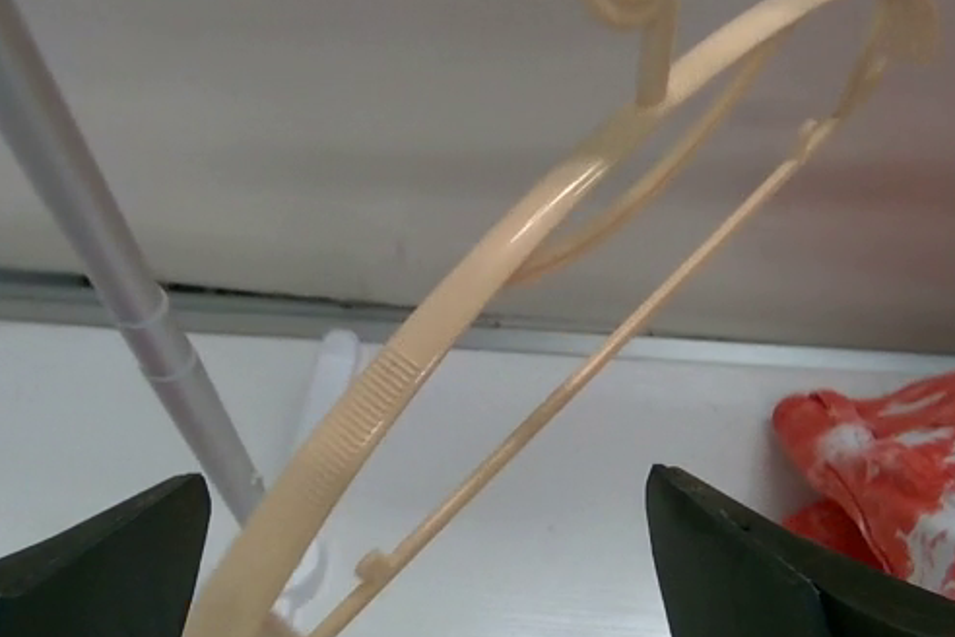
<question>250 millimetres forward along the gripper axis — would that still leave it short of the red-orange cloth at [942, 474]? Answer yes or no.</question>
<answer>no</answer>
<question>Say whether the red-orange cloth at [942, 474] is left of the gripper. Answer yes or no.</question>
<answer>no</answer>
